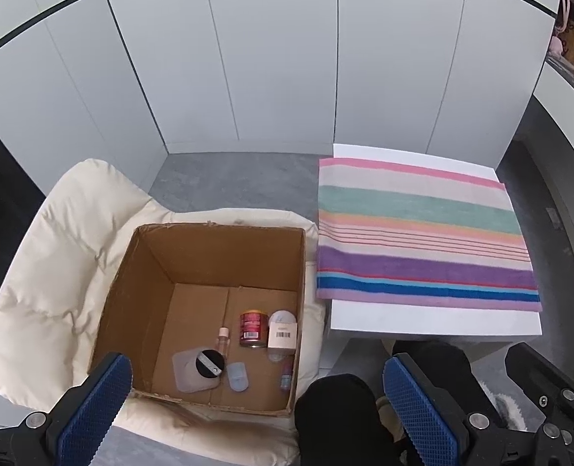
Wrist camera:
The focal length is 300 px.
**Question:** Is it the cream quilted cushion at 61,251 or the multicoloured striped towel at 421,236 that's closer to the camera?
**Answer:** cream quilted cushion

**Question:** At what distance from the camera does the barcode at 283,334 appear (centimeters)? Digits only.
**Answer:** 52.2

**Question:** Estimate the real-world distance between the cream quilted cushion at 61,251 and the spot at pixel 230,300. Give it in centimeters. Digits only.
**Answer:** 36.0

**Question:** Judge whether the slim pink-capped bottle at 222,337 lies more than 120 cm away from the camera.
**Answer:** No.

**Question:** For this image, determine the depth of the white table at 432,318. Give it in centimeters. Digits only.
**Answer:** 54.5

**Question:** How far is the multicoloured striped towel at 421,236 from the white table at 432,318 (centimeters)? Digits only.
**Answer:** 19.7

